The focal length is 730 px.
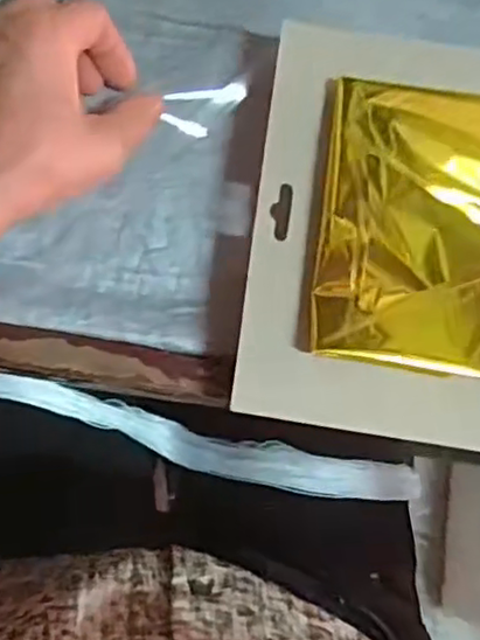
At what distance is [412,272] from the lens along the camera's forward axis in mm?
351

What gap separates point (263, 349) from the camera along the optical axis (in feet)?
1.127

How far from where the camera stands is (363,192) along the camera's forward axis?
359mm

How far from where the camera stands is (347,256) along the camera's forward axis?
13.73 inches

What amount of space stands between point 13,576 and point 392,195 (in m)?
0.260

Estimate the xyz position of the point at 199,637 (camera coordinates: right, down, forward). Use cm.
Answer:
(-1.9, 13.8, 31.6)

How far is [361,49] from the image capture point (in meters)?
0.379

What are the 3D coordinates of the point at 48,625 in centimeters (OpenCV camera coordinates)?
(-7.8, 12.4, 28.3)

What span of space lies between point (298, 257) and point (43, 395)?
0.878 ft

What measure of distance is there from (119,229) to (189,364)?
0.080 meters

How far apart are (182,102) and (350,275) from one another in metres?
0.134

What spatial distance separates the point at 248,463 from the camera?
549 millimetres

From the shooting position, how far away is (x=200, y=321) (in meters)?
0.368

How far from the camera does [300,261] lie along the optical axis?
0.356m

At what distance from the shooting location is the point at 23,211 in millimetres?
296

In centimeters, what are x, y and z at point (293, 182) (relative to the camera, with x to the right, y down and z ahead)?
(2.3, -6.5, 36.5)
